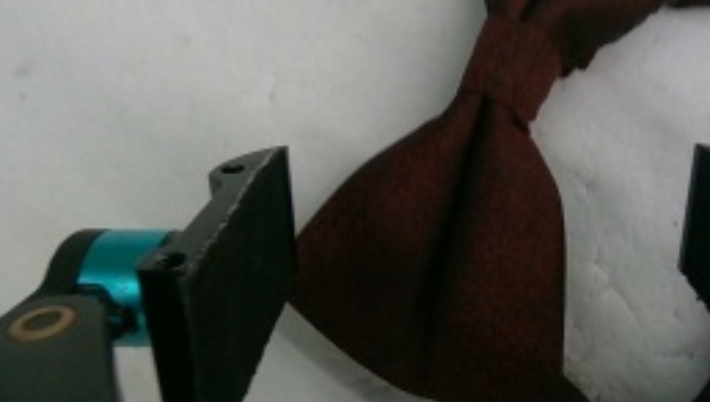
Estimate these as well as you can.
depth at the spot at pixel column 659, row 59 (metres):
0.118
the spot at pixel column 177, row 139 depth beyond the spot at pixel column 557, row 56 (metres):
0.025
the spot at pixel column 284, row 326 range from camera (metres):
0.124
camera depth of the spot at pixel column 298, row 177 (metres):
0.127
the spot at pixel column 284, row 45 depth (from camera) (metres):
0.131
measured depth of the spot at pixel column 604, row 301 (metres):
0.115
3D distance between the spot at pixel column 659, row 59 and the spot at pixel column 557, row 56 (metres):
0.029
